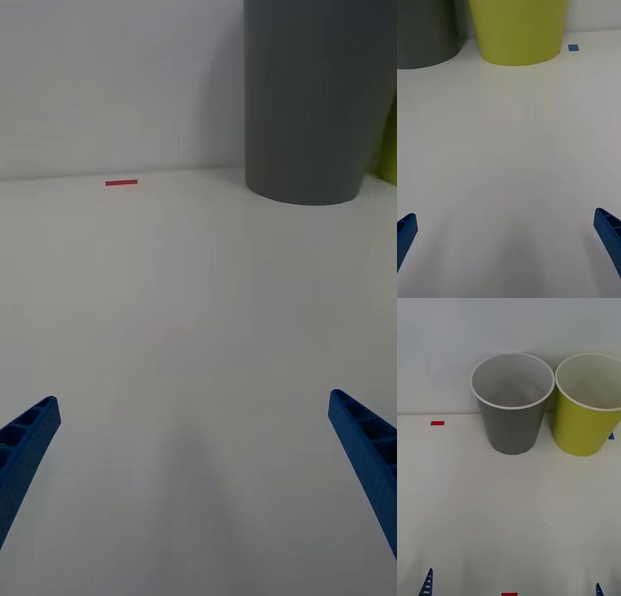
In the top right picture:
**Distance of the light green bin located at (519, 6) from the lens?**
Somewhere near 35.7 cm.

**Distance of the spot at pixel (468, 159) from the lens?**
Somewhere near 24.8 cm.

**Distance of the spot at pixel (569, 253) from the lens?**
Somewhere near 16.7 cm.

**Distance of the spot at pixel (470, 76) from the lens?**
Somewhere near 40.6 cm.

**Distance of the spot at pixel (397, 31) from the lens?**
Somewhere near 40.5 cm.

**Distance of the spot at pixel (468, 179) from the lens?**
Somewhere near 22.6 cm.

